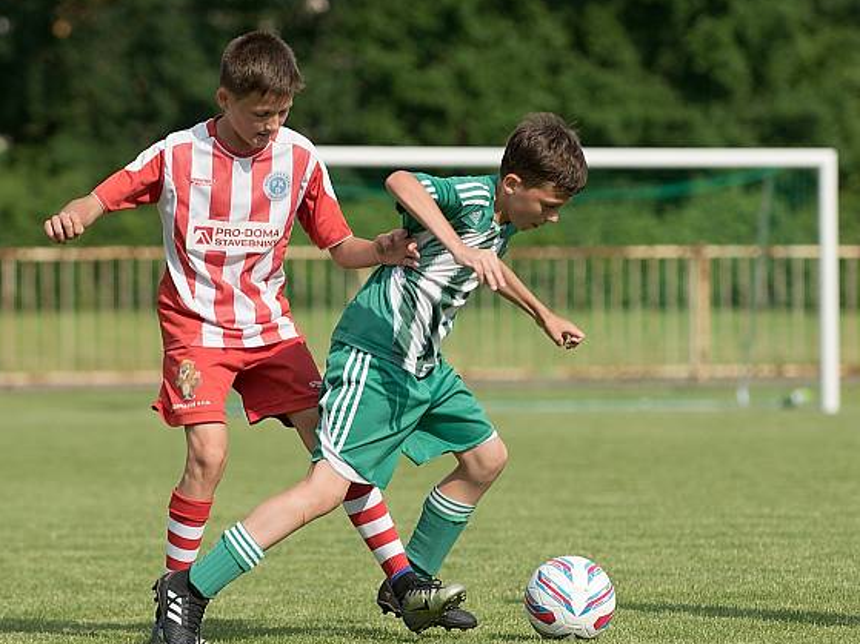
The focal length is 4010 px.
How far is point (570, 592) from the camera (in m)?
11.492
